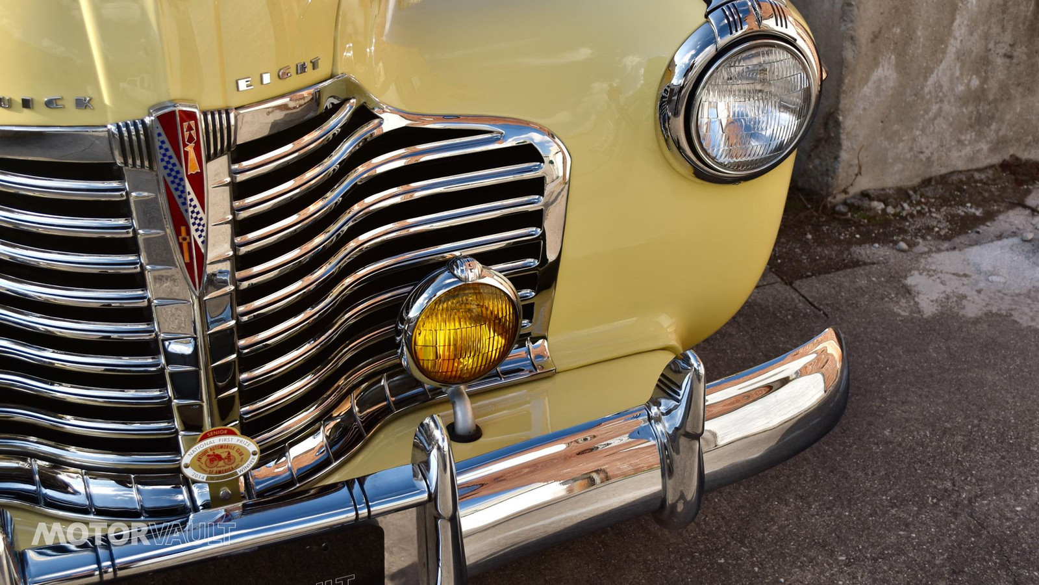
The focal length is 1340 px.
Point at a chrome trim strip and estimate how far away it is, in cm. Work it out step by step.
Position in the image: (171, 306)
Endpoints: (139, 169), (192, 444)
Size in the image = √((192 - 139)² + (444 - 169)²) = 280 px
True size ≈ 29.9 cm
Depth = focal length · true size / size in the image = 1340 · 29.9 / 280 = 143.1 cm
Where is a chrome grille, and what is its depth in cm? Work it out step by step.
Position in the image: (365, 258)
Endpoints: (243, 430), (465, 117)
Size in the image = √((465 - 243)² + (430 - 117)²) = 384 px
True size ≈ 45.1 cm
Depth = focal length · true size / size in the image = 1340 · 45.1 / 384 = 157.4 cm
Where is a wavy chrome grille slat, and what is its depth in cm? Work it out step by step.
Position in the image: (388, 237)
Endpoints: (238, 279), (539, 195)
Size in the image = √((539 - 238)² + (279 - 195)²) = 313 px
True size ≈ 37.0 cm
Depth = focal length · true size / size in the image = 1340 · 37.0 / 313 = 158.4 cm
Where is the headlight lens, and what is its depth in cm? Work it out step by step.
Position in the image: (751, 107)
Endpoints: (712, 166), (791, 47)
Size in the image = √((791 - 712)² + (166 - 47)²) = 143 px
True size ≈ 17.8 cm
Depth = focal length · true size / size in the image = 1340 · 17.8 / 143 = 166.8 cm
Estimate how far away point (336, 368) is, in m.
1.636
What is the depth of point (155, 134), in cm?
134.3
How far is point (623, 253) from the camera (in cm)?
174.0
